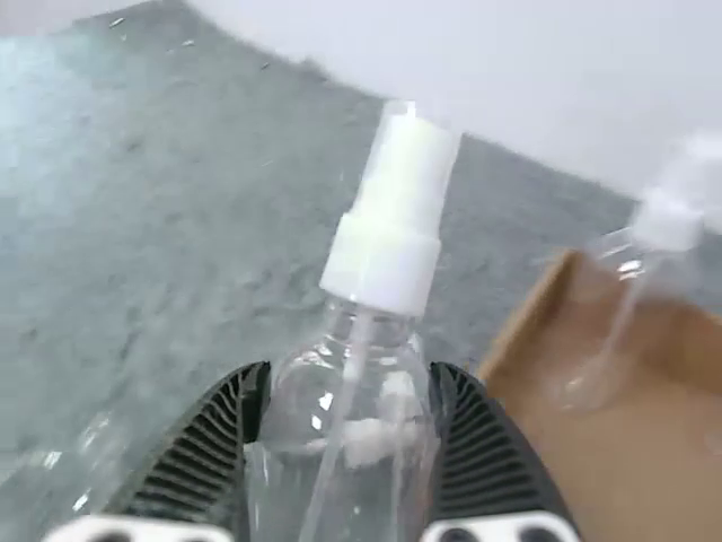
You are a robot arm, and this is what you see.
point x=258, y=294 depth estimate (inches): 13.6
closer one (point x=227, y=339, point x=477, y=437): point x=477, y=437
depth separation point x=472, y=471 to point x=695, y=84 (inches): 13.5
